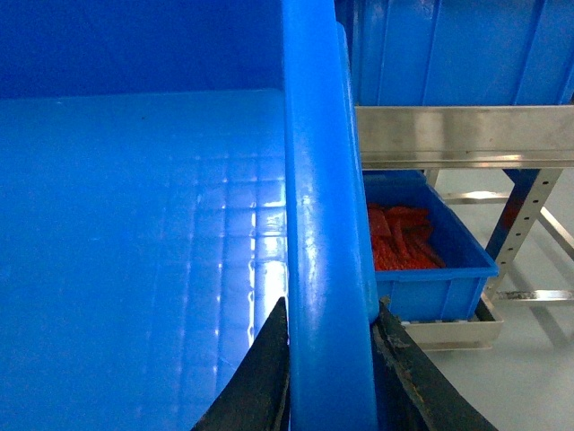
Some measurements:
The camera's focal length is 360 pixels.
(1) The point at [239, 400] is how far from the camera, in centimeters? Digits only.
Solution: 6.5
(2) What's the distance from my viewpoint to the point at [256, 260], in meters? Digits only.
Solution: 0.243
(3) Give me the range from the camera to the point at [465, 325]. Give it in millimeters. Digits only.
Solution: 946
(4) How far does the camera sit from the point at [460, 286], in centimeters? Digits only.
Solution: 85.6
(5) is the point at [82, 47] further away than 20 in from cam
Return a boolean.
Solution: false
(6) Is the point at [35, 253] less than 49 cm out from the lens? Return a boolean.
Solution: true
